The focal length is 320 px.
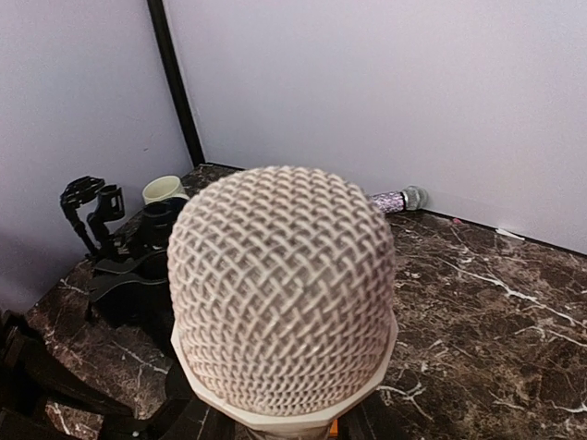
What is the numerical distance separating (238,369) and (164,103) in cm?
87.7

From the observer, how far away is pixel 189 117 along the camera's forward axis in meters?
0.844

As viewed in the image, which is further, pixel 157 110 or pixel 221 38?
pixel 157 110

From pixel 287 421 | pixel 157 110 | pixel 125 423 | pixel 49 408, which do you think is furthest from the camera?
pixel 157 110

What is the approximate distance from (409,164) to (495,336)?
0.363 meters

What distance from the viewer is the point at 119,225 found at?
71.6cm

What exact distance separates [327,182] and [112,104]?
30.79 inches

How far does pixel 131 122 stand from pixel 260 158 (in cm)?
35.2

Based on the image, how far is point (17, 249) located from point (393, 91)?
845mm

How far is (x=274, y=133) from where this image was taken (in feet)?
2.412

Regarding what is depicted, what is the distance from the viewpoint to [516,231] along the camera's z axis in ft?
1.773

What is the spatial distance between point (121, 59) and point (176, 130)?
0.271 meters

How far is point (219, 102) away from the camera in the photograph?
0.765m

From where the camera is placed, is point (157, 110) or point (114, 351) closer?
point (114, 351)

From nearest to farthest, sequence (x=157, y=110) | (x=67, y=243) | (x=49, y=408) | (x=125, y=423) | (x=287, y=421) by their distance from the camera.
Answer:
1. (x=287, y=421)
2. (x=125, y=423)
3. (x=49, y=408)
4. (x=67, y=243)
5. (x=157, y=110)

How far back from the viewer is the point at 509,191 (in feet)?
1.669

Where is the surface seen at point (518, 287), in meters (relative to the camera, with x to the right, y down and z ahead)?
(0.379, 0.113, 0.434)

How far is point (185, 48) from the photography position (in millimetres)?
706

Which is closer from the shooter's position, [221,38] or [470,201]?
[470,201]

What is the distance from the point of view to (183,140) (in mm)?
880

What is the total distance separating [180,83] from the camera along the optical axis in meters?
0.782

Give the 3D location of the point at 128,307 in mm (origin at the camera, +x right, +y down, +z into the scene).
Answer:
(-140, 74, 237)

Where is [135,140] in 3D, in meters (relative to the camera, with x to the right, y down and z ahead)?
(-0.409, -0.208, 0.736)
